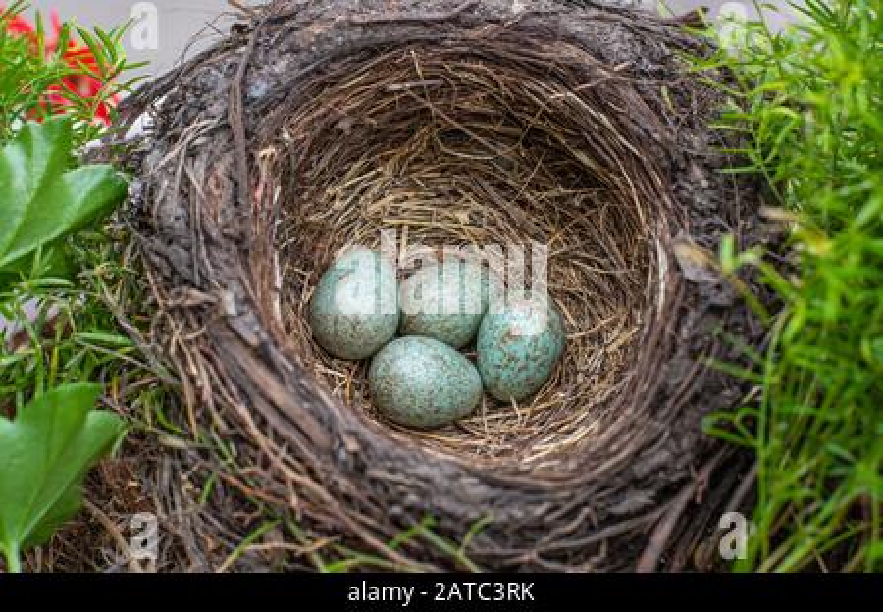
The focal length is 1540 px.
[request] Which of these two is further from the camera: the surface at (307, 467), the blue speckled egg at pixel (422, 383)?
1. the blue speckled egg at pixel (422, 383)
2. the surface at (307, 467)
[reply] 1
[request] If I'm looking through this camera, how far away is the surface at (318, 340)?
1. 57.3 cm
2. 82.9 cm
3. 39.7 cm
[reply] 3
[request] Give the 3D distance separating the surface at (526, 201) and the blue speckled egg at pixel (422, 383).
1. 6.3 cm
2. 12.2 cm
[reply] 1
